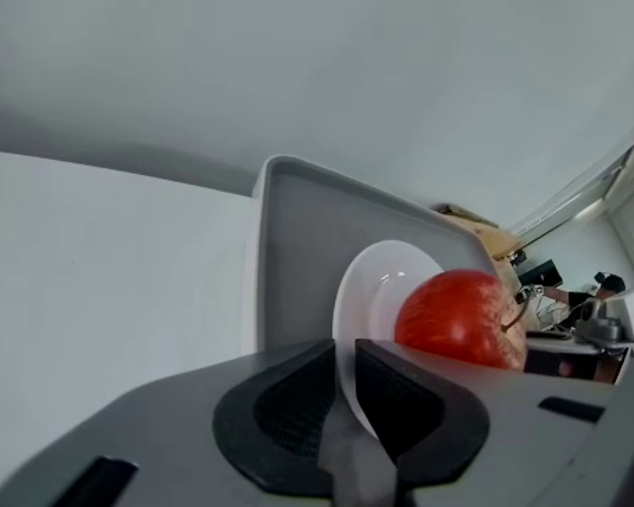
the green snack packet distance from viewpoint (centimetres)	Can't see any green snack packet
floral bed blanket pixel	Not visible
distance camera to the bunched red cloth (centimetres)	Not in this picture
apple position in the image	459,318
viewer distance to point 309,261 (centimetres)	14
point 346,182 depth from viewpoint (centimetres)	19
